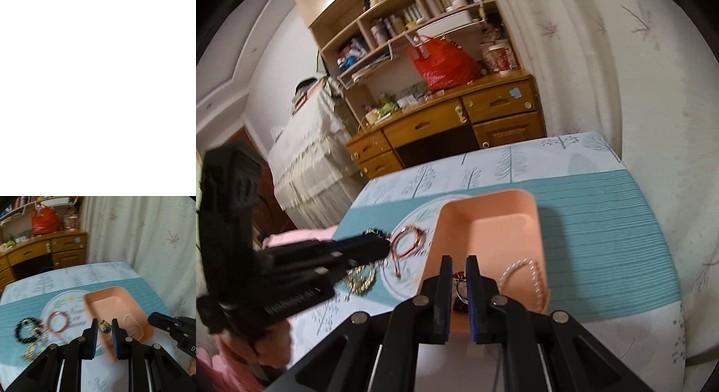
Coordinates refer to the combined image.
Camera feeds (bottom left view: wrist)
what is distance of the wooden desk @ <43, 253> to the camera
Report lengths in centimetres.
Looks like 71cm.

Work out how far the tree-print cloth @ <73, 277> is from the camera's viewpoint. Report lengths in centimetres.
36cm or so.

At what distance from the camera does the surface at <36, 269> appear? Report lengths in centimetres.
The surface at <36, 269> sits about 78cm away.

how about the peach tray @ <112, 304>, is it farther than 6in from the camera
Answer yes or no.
Yes.

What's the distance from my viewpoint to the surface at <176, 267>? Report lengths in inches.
9in or so.

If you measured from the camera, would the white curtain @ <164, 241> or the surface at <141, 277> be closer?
The nearer one is the white curtain @ <164, 241>.

